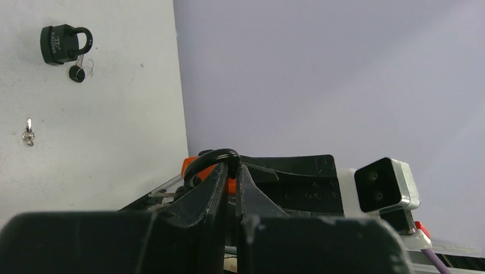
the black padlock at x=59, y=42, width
5.5 centimeters
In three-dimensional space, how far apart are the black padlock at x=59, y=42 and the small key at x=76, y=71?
6.7 centimeters
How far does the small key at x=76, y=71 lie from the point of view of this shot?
43.1 centimeters
